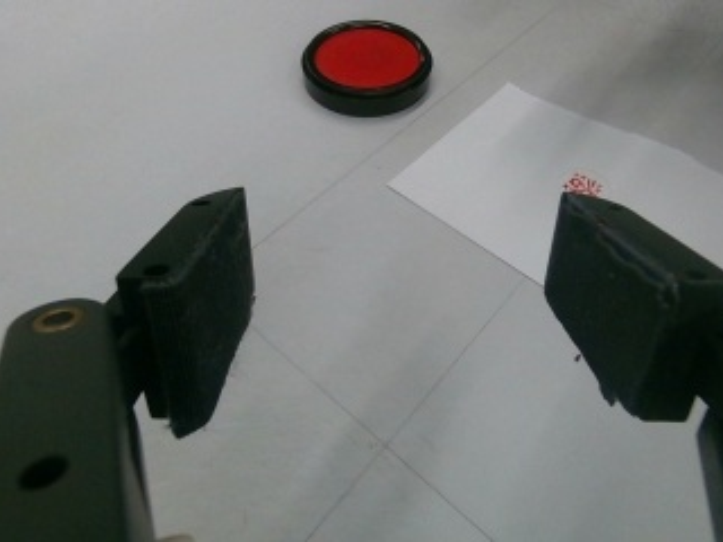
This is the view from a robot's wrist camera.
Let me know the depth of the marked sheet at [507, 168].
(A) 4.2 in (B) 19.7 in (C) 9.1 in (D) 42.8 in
C
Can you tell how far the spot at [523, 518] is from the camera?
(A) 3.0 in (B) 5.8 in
B
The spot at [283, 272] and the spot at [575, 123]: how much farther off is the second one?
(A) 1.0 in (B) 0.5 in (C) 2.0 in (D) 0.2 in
C
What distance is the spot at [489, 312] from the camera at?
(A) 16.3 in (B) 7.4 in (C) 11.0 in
B
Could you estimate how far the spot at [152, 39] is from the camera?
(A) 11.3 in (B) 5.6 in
A
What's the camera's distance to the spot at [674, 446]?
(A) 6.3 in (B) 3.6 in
A
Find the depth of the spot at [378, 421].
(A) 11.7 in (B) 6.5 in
B
